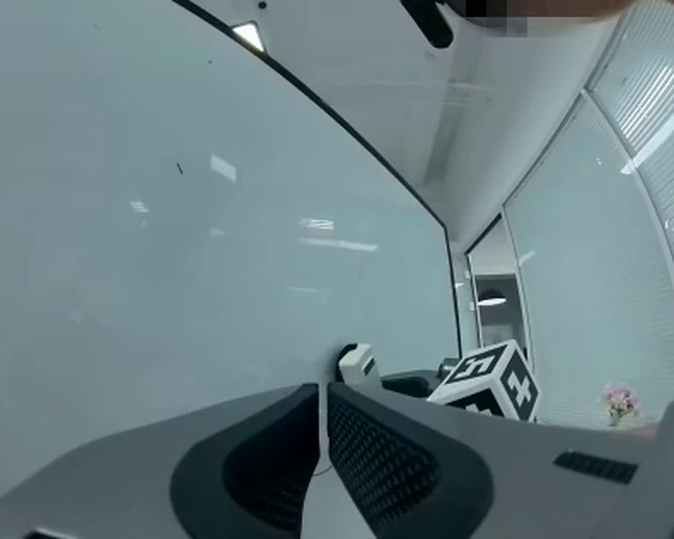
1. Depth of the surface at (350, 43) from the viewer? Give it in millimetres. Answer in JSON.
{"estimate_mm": 1609}
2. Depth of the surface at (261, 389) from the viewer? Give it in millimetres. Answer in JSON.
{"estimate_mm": 227}
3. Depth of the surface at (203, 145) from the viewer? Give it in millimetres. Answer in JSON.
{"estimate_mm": 226}
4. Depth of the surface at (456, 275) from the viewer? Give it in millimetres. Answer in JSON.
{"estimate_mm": 2714}
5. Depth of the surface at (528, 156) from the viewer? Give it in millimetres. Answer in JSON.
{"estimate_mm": 1438}
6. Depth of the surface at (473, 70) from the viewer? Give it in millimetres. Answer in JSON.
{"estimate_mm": 1726}
